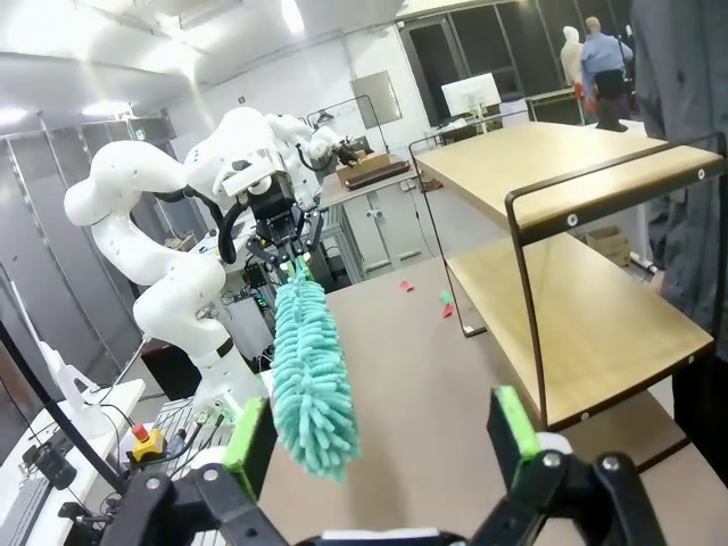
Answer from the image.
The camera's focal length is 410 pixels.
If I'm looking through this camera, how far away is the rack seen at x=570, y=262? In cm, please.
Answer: 52.9 cm.
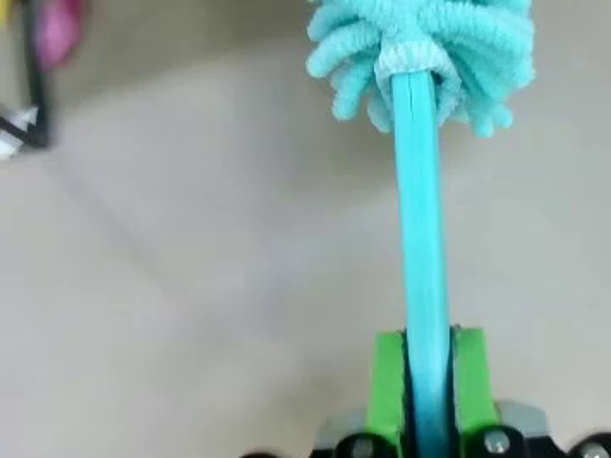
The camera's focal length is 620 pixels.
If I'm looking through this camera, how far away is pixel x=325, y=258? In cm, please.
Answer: 26.9 cm.
